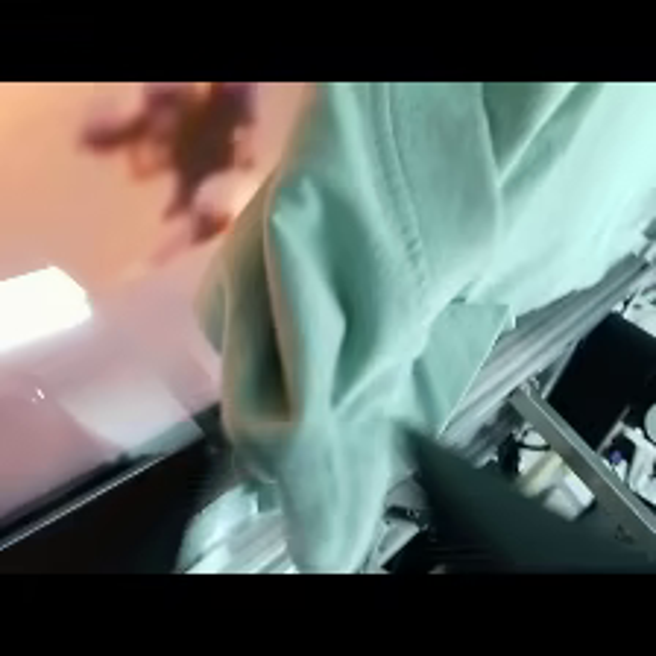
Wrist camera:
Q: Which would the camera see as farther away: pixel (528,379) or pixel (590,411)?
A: Pixel (590,411), I'd say.
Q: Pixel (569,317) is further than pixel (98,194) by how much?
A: About 49.0cm further away.
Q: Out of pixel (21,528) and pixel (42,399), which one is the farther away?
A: Pixel (21,528) sits farther back.
